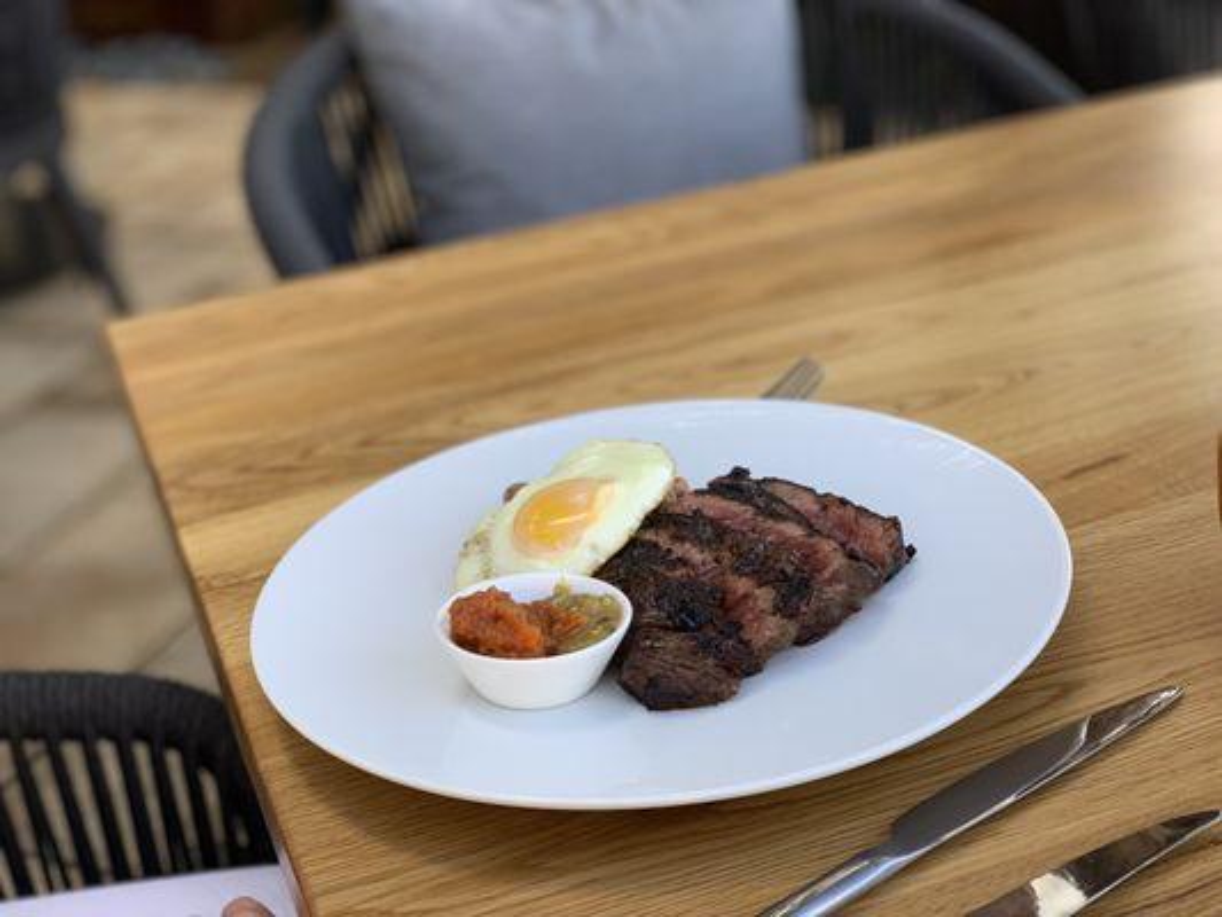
| the small white ramekin physical width | 62mm |
| viewer distance to the white ceramic plate | 962mm |
| the white ceramic plate length estimate | 297mm |
